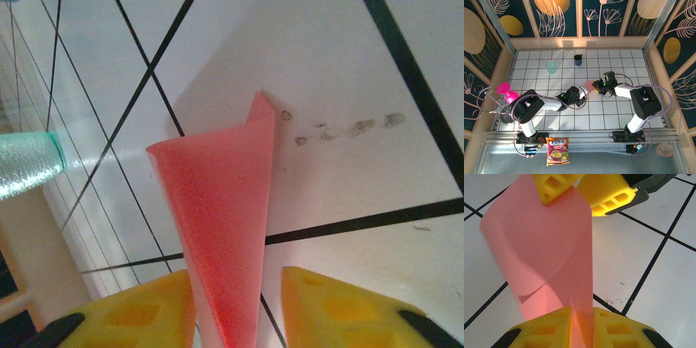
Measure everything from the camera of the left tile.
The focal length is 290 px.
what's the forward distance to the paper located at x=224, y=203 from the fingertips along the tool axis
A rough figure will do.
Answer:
1 centimeter.
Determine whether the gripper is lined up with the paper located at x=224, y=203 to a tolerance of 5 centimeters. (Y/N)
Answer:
Y.
